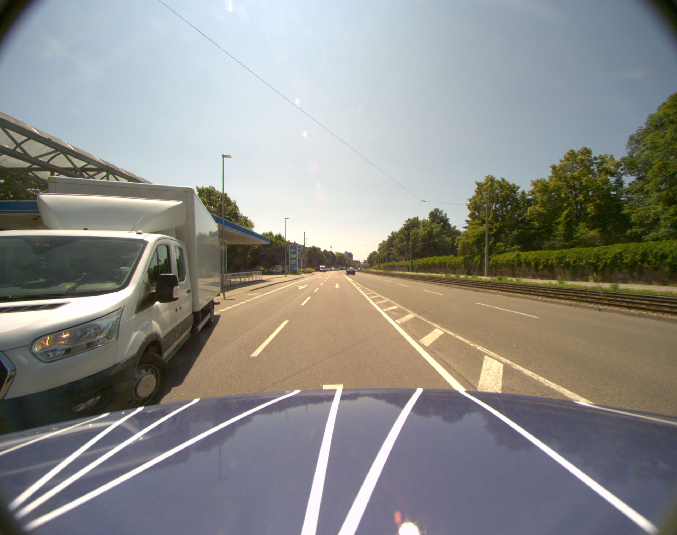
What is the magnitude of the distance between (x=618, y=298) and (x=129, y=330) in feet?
59.1

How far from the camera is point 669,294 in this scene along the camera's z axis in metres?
11.5

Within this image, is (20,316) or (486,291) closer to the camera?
(20,316)

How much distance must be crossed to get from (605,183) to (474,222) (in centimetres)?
1383

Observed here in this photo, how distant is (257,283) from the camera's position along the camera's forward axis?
24272mm

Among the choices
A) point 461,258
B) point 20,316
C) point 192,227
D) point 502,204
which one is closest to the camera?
point 20,316

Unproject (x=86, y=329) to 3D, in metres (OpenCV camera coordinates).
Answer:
(-2.19, 0.51, 2.06)

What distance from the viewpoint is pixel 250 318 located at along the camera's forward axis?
850 centimetres

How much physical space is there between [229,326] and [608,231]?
40952mm

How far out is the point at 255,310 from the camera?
1017 cm

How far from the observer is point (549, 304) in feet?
32.5

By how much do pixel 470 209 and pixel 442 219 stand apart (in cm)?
2824

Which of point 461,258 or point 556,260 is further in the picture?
point 461,258

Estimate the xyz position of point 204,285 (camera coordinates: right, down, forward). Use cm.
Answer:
(-344, 38, 604)

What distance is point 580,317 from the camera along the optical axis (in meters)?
7.54

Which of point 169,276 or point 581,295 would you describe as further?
point 581,295

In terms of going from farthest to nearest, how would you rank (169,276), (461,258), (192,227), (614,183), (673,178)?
(461,258) → (614,183) → (673,178) → (192,227) → (169,276)

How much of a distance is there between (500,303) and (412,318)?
5483mm

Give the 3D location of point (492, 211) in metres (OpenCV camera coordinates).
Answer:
(22.18, -8.47, 34.45)

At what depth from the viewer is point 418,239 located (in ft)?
208

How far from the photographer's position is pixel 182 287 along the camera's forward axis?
14.8ft

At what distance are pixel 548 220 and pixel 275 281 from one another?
124 ft

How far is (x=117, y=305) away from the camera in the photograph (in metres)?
2.45
